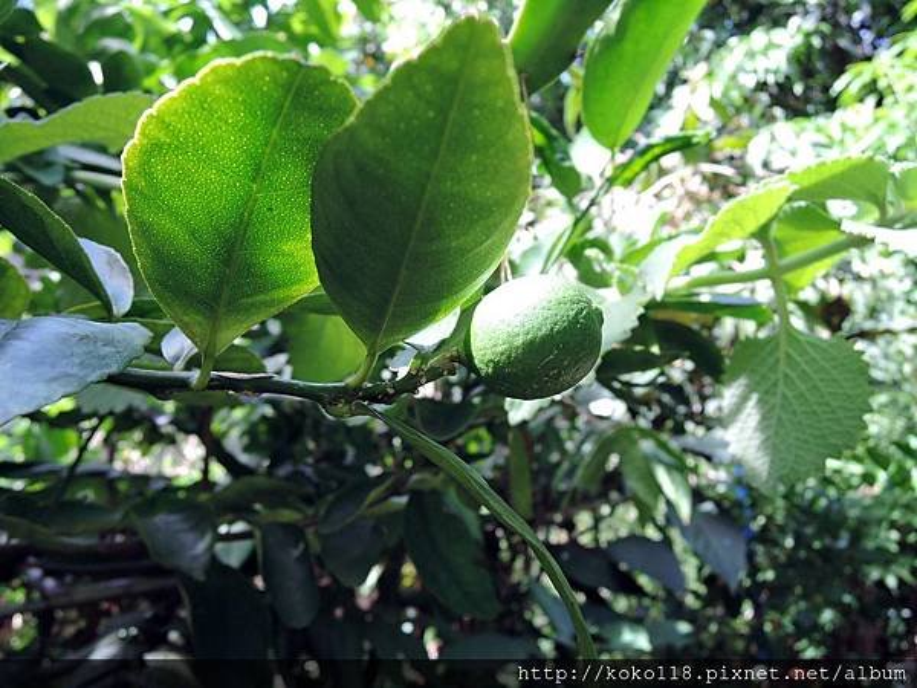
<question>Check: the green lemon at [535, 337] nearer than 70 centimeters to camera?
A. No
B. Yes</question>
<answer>B.</answer>
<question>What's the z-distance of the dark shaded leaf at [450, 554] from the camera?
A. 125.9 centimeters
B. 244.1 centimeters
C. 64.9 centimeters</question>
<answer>C.</answer>
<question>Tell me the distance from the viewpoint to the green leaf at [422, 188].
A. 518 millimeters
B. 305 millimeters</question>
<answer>B.</answer>
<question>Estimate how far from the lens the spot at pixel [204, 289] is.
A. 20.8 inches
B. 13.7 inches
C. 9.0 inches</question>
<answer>B.</answer>
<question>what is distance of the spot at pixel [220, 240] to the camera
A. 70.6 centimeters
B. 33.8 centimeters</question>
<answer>B.</answer>
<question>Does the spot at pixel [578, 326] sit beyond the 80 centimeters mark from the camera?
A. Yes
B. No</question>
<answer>B.</answer>
